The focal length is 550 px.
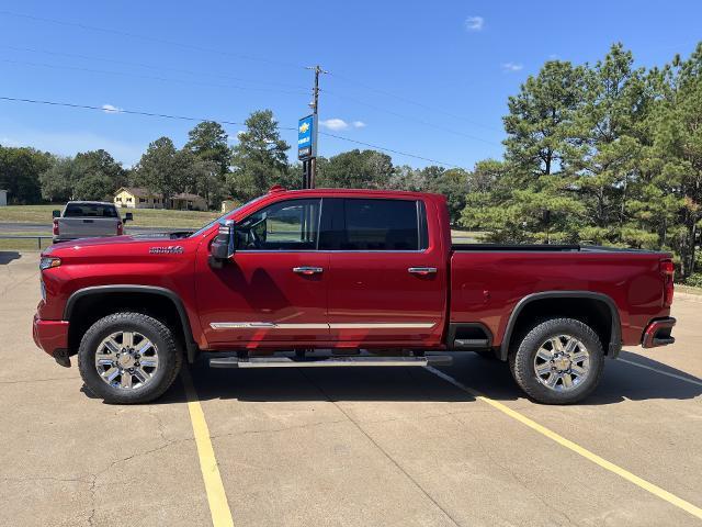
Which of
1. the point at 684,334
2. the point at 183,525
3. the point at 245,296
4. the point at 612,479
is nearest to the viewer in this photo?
the point at 183,525

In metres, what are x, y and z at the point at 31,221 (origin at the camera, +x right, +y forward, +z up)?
(-26.95, 46.25, 3.56)

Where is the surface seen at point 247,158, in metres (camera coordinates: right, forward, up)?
(-13.09, 69.31, 13.23)

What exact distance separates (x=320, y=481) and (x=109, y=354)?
237 centimetres

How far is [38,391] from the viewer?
5184 millimetres

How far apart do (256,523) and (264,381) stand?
2.71 m

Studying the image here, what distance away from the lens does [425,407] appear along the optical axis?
5.04 m

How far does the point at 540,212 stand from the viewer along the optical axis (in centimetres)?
2166

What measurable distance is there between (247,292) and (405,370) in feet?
7.95

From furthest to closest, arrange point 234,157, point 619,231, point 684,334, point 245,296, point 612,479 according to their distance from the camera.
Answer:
point 234,157
point 619,231
point 684,334
point 245,296
point 612,479

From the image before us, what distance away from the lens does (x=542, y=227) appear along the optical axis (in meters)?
21.9

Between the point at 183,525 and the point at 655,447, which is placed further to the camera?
the point at 655,447

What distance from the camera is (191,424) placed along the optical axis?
446 cm

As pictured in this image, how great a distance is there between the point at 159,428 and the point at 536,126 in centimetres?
2272

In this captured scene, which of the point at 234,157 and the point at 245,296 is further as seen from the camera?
the point at 234,157

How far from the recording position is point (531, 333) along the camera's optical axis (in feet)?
16.8

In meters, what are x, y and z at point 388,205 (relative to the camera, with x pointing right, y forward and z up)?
(0.35, 5.09, 0.53)

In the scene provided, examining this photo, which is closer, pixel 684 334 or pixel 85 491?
pixel 85 491

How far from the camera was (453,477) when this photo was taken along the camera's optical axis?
367cm

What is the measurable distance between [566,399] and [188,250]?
373cm

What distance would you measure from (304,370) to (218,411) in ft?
5.18

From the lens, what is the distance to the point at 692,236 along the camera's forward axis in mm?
18406

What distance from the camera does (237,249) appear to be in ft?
15.7
